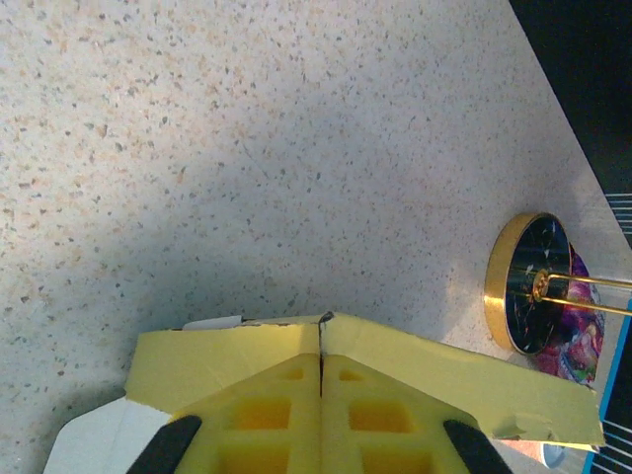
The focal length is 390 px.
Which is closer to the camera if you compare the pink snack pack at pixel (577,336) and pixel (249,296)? pixel (249,296)
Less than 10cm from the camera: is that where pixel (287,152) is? no
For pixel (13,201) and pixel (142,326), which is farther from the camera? pixel (142,326)
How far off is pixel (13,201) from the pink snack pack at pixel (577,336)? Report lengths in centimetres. ~52.4cm
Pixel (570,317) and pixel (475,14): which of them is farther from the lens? pixel (570,317)
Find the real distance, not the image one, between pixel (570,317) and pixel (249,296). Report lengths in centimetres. ~40.3cm
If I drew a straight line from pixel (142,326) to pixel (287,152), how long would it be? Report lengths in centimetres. ~12.7cm
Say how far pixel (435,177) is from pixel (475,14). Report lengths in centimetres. ~15.3cm
